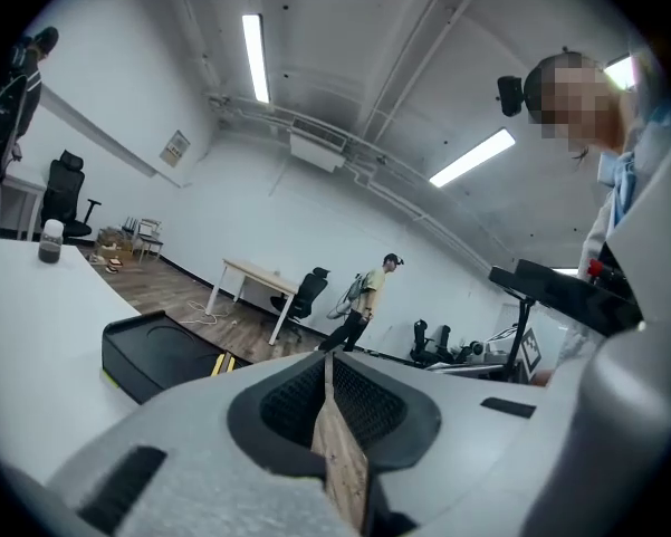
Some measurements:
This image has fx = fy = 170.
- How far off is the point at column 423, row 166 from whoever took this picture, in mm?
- The depth is 2699 mm.
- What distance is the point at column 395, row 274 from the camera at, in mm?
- The point at column 395, row 274 sits about 3257 mm away.
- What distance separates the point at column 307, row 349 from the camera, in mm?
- Looks like 2255 mm.
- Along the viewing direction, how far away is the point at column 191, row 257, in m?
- I'd say 2.502 m.
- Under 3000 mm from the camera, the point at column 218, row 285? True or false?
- True
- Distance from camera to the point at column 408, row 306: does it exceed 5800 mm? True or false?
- False
